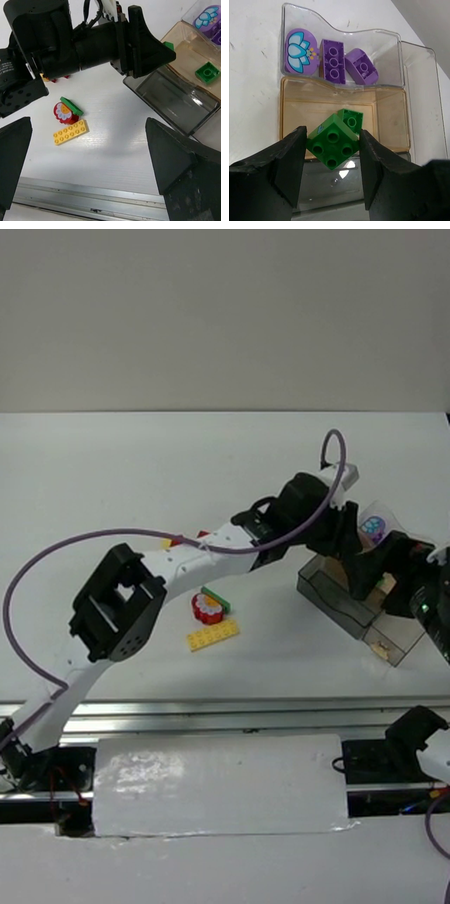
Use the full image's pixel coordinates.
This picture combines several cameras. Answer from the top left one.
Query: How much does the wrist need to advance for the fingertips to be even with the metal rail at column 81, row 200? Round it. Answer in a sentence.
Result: The metal rail at column 81, row 200 lies ahead of the gripper tips, along the gripper axis, by 3cm.
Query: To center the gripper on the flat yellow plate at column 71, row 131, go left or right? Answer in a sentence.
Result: To line up with the flat yellow plate at column 71, row 131, the gripper must shift left.
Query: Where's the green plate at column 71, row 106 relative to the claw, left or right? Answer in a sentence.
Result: To grasp the green plate at column 71, row 106, the jaws have to slide left.
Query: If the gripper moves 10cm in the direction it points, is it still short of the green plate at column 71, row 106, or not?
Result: Yes.
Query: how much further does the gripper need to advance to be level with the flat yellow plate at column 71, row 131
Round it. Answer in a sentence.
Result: The forward offset of the flat yellow plate at column 71, row 131 from the gripper's fingertips along the gripper's pointing direction is 17cm.
